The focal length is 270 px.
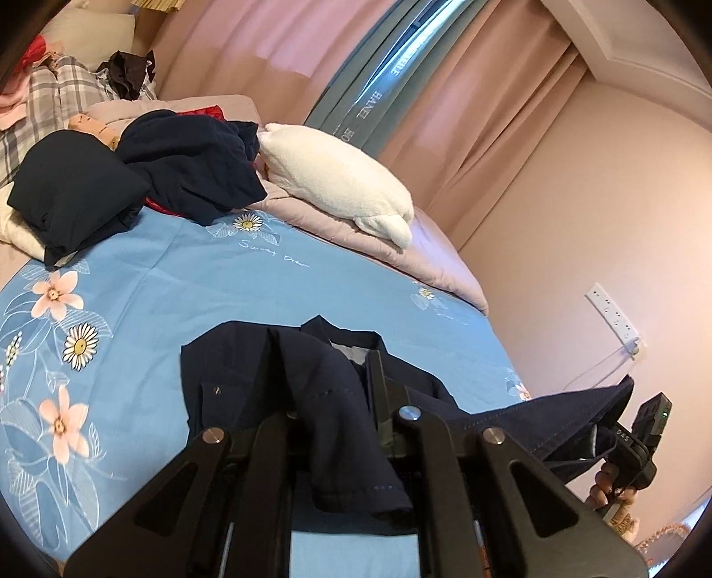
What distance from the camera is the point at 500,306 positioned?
141.9 centimetres

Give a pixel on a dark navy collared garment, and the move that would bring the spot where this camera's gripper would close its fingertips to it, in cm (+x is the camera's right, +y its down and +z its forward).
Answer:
(232, 378), offset (-16.3, 8.0, 19.0)

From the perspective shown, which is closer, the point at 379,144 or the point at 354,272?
the point at 354,272

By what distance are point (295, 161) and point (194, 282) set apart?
446mm

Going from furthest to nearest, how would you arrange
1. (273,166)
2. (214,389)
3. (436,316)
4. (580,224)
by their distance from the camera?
(580,224)
(436,316)
(273,166)
(214,389)

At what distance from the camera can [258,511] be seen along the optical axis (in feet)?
0.139

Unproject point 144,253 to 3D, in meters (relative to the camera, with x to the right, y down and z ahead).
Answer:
(-0.374, -0.067, 0.373)

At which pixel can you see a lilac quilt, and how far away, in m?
[399, 253], 0.878 m

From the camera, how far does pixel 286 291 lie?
531 mm

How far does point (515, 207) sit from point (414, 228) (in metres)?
0.857

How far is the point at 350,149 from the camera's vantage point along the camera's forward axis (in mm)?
753

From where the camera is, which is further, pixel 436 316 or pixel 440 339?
pixel 436 316

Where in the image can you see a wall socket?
(614, 316)

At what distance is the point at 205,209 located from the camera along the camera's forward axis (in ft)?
1.676

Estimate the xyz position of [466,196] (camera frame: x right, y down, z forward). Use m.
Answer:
(0.690, -0.594, 1.548)

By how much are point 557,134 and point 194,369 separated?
2.094 m

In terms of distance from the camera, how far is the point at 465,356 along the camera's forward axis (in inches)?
28.60

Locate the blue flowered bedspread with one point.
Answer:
(147, 285)

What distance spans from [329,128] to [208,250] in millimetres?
1051

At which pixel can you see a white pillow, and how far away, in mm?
(338, 182), 714 mm

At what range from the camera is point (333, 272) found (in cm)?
68.3

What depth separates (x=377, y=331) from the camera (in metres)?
0.593
